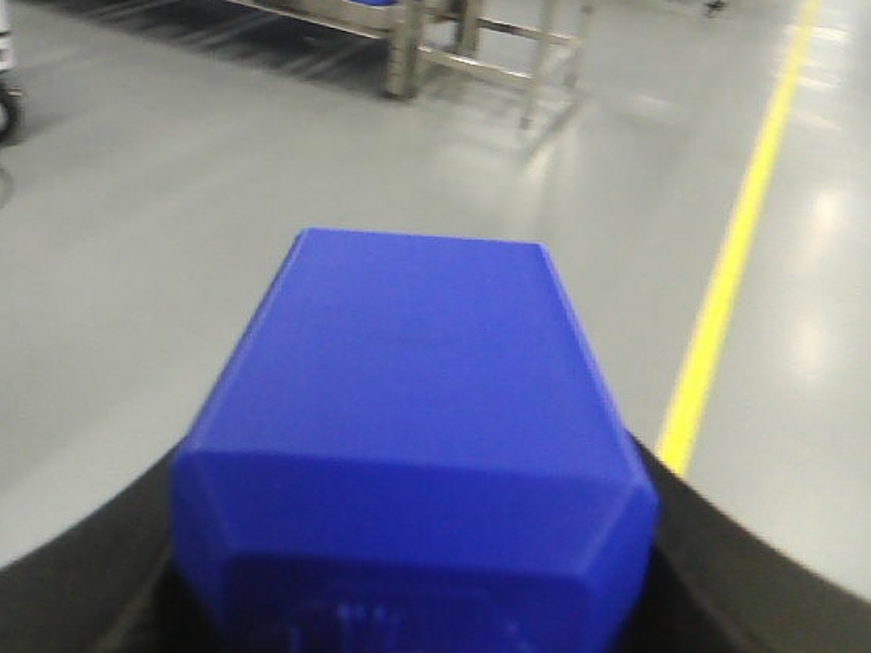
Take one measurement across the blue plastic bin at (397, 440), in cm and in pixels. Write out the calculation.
Actual span ≈ 4.8 cm
Edge pixels: (183, 440), (632, 440)
Span in the image = 632 - 183 = 449 px
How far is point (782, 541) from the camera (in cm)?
137.0
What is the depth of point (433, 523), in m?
0.073
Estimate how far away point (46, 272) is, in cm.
181.8
